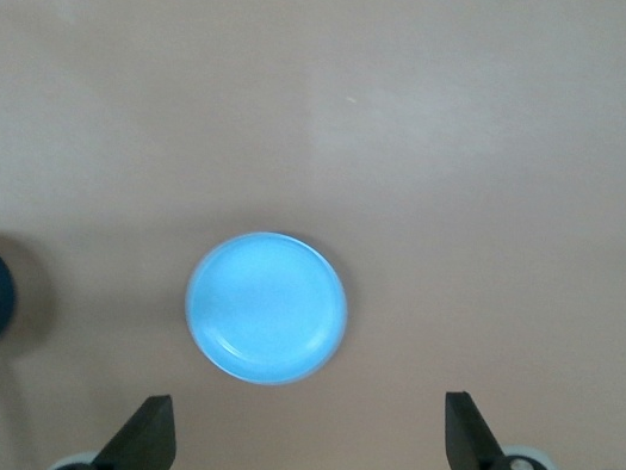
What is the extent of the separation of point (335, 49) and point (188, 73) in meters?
0.182

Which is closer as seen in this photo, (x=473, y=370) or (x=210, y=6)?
(x=210, y=6)

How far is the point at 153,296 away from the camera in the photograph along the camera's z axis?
617mm

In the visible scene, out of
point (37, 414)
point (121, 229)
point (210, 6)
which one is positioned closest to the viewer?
point (210, 6)

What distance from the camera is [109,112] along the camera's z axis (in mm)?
584

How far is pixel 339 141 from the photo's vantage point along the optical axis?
578 millimetres

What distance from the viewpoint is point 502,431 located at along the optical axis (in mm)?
629

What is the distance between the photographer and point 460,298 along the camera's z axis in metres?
0.603

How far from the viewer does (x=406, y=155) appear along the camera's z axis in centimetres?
57.8

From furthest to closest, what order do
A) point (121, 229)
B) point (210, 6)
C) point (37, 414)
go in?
point (37, 414)
point (121, 229)
point (210, 6)

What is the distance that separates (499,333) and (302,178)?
0.335 metres

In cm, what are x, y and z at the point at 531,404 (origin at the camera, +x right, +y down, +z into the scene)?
(30.3, 23.6, 62.1)

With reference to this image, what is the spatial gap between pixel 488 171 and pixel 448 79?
126 mm

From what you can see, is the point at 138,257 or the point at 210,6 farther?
the point at 138,257

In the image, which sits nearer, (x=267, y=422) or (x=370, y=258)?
(x=370, y=258)

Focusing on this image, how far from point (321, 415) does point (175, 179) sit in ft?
1.216

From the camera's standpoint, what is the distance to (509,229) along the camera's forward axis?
587 millimetres

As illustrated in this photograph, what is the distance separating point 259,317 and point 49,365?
0.295 metres

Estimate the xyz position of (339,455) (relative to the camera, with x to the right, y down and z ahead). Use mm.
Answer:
(37, 308, 643)

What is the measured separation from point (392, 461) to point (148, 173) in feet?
1.676

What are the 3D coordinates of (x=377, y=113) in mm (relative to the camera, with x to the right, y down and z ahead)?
(81, -151, 571)

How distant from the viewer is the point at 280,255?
0.589 metres

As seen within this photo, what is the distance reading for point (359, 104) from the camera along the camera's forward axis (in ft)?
1.871
